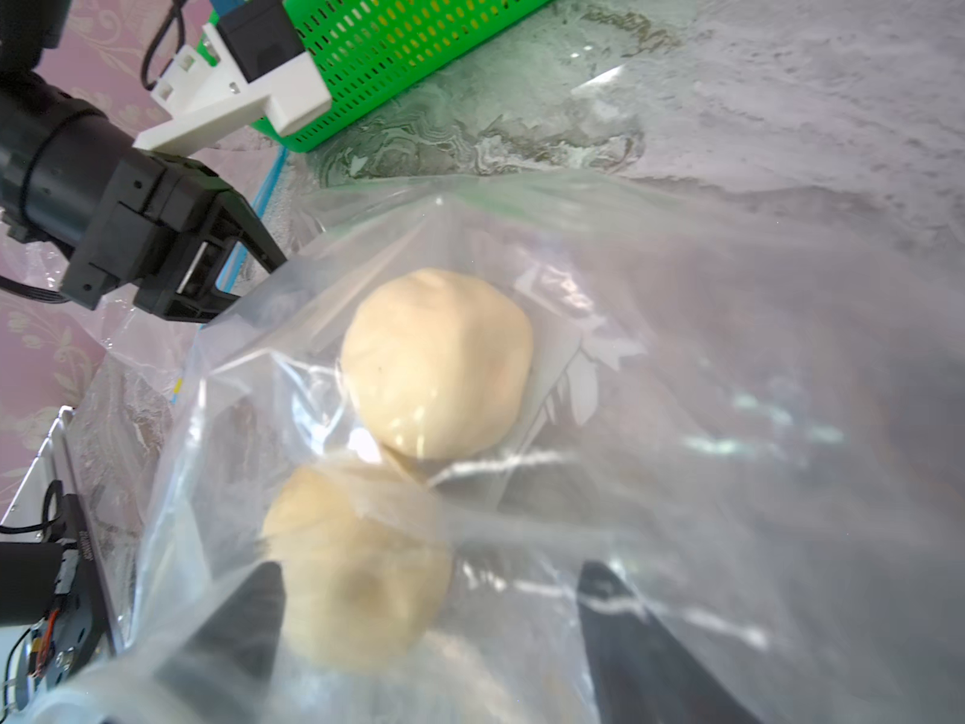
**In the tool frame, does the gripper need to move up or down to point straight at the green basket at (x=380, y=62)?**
Up

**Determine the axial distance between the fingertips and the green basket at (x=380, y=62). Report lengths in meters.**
Approx. 0.288 meters

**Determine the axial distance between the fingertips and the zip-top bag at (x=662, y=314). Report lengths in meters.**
Approx. 0.088 meters

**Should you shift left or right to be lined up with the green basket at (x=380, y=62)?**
Left

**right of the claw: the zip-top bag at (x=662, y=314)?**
Yes

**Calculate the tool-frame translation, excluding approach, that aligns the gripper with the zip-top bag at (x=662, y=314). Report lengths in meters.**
Right by 0.091 meters and up by 0.030 meters

